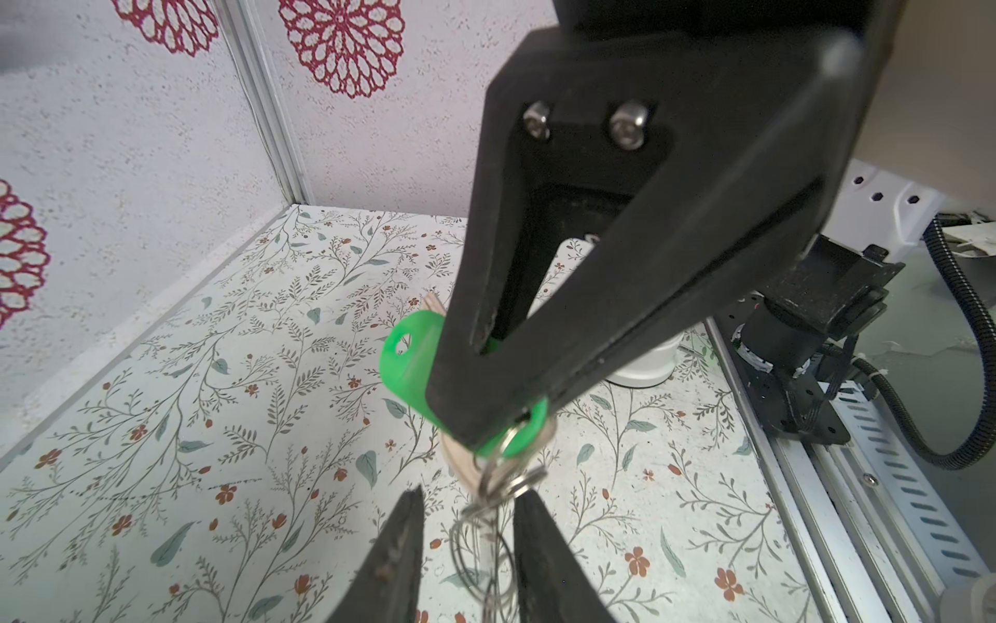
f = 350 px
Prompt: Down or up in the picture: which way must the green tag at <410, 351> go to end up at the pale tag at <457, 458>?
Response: Down

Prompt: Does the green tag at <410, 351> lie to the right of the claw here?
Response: No

